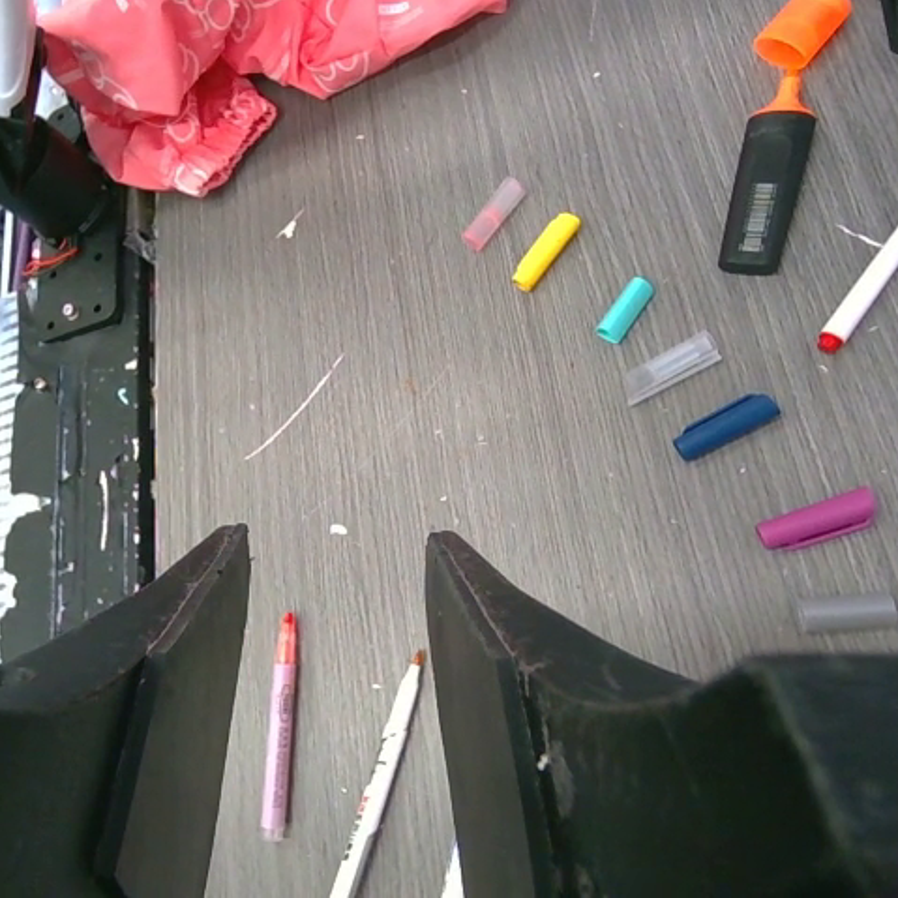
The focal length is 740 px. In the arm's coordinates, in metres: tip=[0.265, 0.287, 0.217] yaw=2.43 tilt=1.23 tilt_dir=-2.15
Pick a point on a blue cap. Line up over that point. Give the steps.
Blue cap: at (745, 415)
Spot straight below the gripper: (506, 632)
Gap right in the picture ≈ 0.108 m
Gap up in the picture ≈ 0.083 m
Picture right, in the arm's axes = (cos(yaw), sin(yaw)) = (cos(2.43), sin(2.43)) = (-0.757, 0.653)
Picture up, in the arm's axes = (-sin(yaw), cos(yaw)) = (-0.653, -0.757)
Move = gap right · picture right + gap up · picture up = 0.108 · (-0.757, 0.653) + 0.083 · (-0.653, -0.757) = (-0.136, 0.008) m
Goal = tip + move = (0.265, 0.287) + (-0.136, 0.008) = (0.129, 0.295) m
Length of the move = √((-0.136)² + 0.008²) = 0.136 m
Lined up already (within 0.02 m)? 0.136 ≥ 0.02, so no
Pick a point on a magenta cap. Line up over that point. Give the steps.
Magenta cap: at (850, 512)
Spot straight below the gripper: (506, 632)
Gap right in the picture ≈ 0.138 m
Gap up in the picture ≈ 0.038 m
Picture right, in the arm's axes = (cos(yaw), sin(yaw)) = (cos(2.43), sin(2.43)) = (-0.757, 0.653)
Picture up, in the arm's axes = (-sin(yaw), cos(yaw)) = (-0.653, -0.757)
Move = gap right · picture right + gap up · picture up = 0.138 · (-0.757, 0.653) + 0.038 · (-0.653, -0.757) = (-0.129, 0.061) m
Goal = tip + move = (0.265, 0.287) + (-0.129, 0.061) = (0.136, 0.348) m
Length of the move = √((-0.129)² + 0.061²) = 0.143 m
Lined up already (within 0.02 m)? 0.143 ≥ 0.02, so no
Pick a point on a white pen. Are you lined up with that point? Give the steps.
White pen: at (878, 270)
Spot straight below the gripper: (506, 632)
Gap right in the picture ≈ 0.167 m
Gap up in the picture ≈ 0.139 m
Picture right, in the arm's axes = (cos(yaw), sin(yaw)) = (cos(2.43), sin(2.43)) = (-0.757, 0.653)
Picture up, in the arm's axes = (-sin(yaw), cos(yaw)) = (-0.653, -0.757)
Move = gap right · picture right + gap up · picture up = 0.167 · (-0.757, 0.653) + 0.139 · (-0.653, -0.757) = (-0.217, 0.004) m
Goal = tip + move = (0.265, 0.287) + (-0.217, 0.004) = (0.048, 0.291) m
Length of the move = √((-0.217)² + 0.004²) = 0.217 m
Lined up (within 0.02 m)? 0.217 ≥ 0.02, so no
